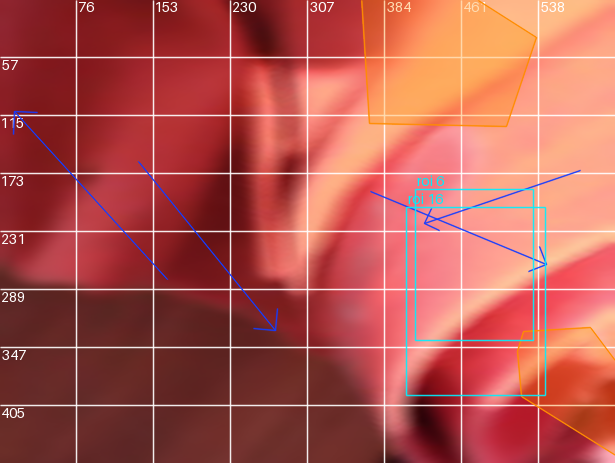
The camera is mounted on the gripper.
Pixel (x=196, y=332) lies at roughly 0.139 metres from the camera.
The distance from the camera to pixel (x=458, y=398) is 0.094 metres.
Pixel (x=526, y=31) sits 0.100 metres from the camera.
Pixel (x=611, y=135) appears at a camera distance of 0.095 metres.
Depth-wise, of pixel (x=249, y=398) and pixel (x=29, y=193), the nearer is pixel (x=29, y=193).
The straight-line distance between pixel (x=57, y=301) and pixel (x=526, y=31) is 0.070 metres.
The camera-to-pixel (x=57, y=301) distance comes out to 0.138 metres.
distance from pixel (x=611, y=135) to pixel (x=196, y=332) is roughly 0.064 metres
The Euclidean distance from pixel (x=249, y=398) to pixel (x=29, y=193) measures 0.042 metres.
